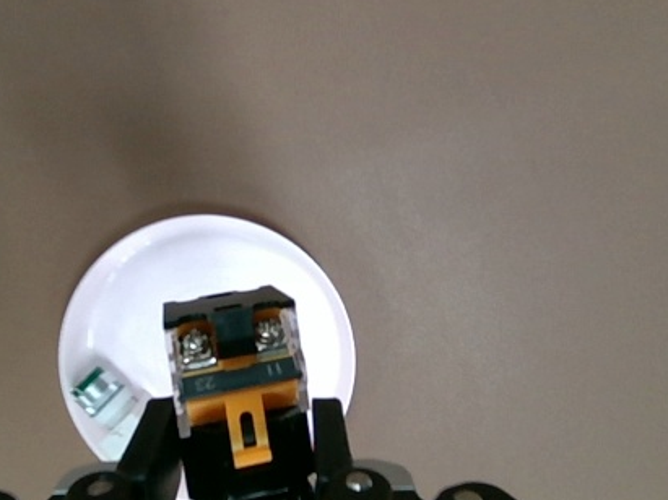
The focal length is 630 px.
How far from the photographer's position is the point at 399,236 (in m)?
0.404

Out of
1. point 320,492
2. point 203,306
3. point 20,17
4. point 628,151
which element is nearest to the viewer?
point 320,492

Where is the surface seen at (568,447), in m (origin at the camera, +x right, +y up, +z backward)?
(0.151, -0.127, -0.430)

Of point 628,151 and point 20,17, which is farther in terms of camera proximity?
point 628,151

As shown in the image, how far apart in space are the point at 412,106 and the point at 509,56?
2.69 inches

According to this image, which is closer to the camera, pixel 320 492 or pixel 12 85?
pixel 320 492

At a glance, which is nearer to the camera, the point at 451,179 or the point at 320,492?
the point at 320,492

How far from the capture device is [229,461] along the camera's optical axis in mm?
141

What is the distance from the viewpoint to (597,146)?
405 mm

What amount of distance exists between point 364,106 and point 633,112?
0.554 ft

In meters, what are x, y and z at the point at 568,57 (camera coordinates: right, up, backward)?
(0.146, 0.121, -0.396)

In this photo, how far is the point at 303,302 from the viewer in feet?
1.313

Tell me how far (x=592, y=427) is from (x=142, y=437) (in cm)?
36.5

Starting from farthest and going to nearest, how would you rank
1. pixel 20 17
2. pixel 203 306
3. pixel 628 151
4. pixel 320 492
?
pixel 628 151, pixel 20 17, pixel 203 306, pixel 320 492

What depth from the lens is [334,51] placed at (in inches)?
15.21

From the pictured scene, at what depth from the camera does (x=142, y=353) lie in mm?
399

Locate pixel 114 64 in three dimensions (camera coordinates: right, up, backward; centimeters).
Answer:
(-13.8, 11.7, -37.9)

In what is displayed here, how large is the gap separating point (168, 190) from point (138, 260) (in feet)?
0.156

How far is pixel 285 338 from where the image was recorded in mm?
147

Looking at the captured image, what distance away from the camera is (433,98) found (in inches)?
15.52

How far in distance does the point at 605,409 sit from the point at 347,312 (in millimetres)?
179

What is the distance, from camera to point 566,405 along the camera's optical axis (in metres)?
0.426

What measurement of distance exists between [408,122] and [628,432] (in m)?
0.247
